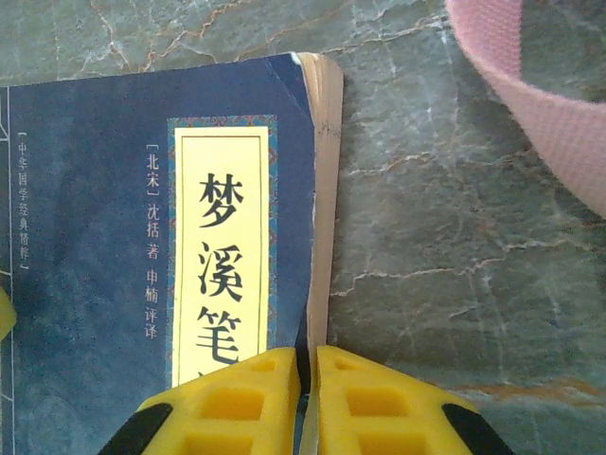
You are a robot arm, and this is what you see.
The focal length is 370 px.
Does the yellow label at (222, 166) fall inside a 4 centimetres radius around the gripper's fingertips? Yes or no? no
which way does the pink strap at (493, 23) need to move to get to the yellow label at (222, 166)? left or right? left
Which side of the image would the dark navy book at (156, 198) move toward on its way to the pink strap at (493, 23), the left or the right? right
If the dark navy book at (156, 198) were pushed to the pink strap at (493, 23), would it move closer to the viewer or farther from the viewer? closer
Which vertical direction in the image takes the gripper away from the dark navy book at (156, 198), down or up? down
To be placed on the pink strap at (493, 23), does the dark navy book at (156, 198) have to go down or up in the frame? up
